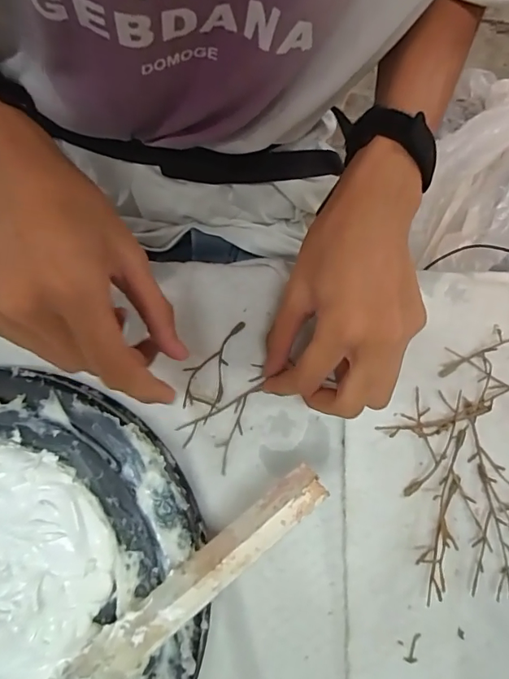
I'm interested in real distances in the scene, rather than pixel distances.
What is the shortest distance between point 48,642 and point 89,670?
0.114 feet

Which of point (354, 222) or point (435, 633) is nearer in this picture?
point (354, 222)

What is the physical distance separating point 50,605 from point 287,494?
144mm

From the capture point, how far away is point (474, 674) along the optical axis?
0.305 metres

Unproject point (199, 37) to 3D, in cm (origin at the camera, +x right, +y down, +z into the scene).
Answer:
(-3.1, -17.3, 26.5)

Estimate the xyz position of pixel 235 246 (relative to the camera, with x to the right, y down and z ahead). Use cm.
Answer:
(-1.8, -8.9, 44.6)

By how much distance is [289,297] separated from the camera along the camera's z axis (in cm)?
29.7

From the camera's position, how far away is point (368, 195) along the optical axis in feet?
0.908

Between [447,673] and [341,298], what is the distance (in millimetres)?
255

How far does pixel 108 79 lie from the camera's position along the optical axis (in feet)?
0.954

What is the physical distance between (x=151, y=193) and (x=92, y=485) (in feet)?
0.835

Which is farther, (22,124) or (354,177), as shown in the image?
(354,177)

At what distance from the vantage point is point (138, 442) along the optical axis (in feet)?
0.938

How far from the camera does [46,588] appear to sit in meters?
0.259

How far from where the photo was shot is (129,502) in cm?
27.8

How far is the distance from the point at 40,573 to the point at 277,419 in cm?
16.8

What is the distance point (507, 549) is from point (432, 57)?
0.340m

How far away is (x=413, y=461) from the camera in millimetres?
333

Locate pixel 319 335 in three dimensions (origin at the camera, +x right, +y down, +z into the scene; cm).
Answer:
(3.8, -0.2, 26.5)

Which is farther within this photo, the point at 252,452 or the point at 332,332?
the point at 252,452

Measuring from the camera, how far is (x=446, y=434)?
1.090 ft
